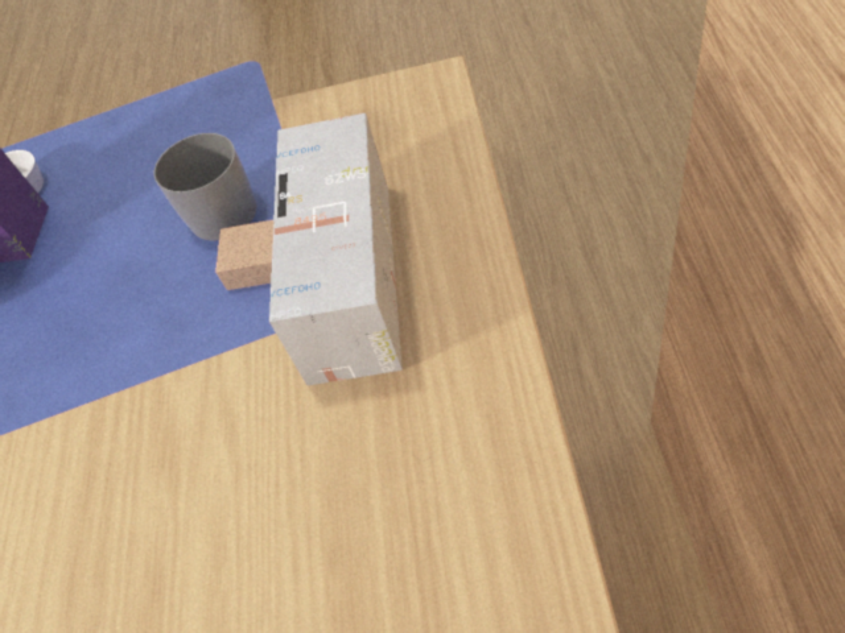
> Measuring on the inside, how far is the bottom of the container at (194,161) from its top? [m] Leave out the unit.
0.062
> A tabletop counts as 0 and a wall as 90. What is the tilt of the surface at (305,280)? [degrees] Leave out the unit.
0
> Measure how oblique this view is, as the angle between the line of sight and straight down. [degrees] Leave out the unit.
37
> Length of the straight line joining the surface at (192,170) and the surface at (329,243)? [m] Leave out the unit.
0.230
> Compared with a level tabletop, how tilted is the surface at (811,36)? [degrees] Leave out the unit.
90
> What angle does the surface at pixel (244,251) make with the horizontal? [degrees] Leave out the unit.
0
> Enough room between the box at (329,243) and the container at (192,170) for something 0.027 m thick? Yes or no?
yes
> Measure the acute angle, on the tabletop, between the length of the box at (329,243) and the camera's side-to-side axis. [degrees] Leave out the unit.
85
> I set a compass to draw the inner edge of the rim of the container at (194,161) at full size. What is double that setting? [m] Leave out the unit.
0.071
